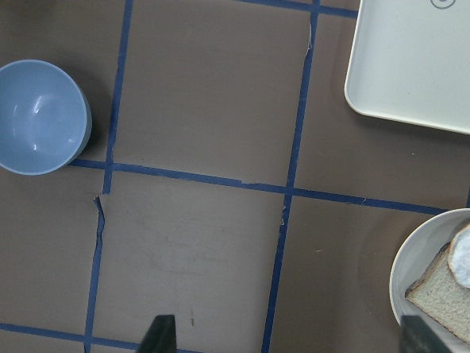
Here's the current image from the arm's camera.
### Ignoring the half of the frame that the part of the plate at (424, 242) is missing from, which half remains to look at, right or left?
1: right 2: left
1

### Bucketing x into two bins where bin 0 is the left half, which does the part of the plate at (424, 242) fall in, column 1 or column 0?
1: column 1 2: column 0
1

